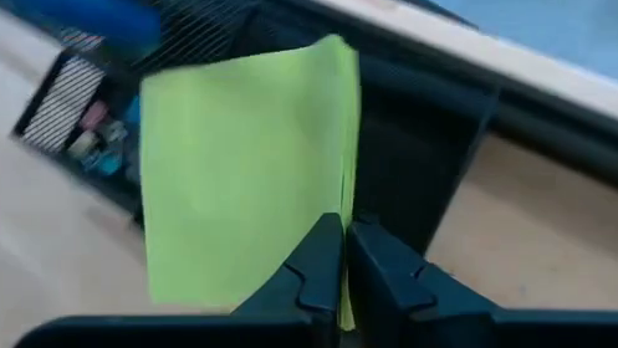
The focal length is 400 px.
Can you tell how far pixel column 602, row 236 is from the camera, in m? About 0.161 metres.
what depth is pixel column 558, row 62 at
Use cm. 17.5 centimetres.
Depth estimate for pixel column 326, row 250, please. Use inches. I'd say 3.2 inches.
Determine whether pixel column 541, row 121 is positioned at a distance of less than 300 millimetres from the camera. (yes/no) Yes.
